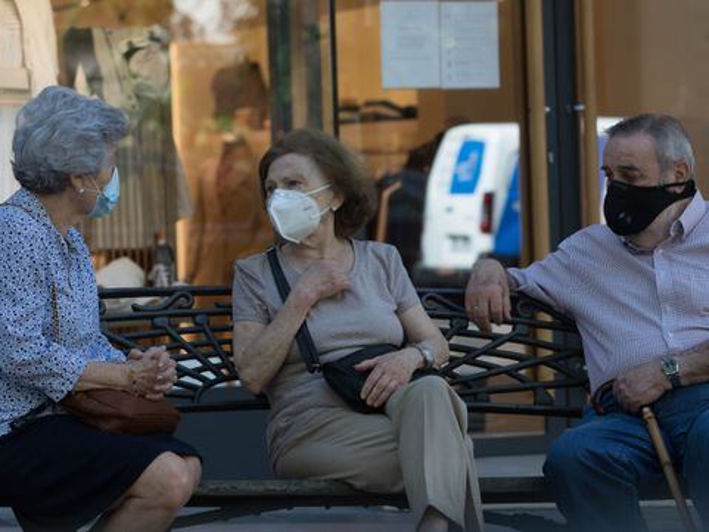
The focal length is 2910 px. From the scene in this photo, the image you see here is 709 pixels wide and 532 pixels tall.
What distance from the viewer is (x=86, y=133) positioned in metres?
7.54

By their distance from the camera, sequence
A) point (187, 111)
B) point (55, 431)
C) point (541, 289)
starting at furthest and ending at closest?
point (187, 111)
point (541, 289)
point (55, 431)

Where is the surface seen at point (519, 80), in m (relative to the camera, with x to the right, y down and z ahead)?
(0.73, -0.82, 12.88)

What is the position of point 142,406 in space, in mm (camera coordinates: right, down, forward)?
(-543, 359, 7457)

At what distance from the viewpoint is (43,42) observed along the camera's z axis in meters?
11.9

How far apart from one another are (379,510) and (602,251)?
2613mm

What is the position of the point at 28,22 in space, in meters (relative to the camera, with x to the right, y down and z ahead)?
(-1.33, -0.99, 11.91)

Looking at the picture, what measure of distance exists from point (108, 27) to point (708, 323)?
15.3ft

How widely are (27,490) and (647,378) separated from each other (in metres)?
1.86

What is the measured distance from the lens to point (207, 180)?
12.6 metres

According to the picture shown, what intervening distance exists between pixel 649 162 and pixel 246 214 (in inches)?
174

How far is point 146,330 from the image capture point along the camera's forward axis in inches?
353

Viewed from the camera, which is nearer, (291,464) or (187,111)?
(291,464)

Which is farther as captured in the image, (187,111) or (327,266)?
(187,111)

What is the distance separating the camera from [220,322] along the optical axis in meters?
12.4

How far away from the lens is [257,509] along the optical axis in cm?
796

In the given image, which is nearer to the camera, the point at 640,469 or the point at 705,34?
the point at 640,469

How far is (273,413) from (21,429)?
3.37ft

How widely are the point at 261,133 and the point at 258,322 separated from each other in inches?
176

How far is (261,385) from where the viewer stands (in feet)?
26.4

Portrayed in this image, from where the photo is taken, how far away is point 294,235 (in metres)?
8.23

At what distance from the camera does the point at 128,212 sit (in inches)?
486

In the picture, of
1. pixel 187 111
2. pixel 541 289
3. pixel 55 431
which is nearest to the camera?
pixel 55 431
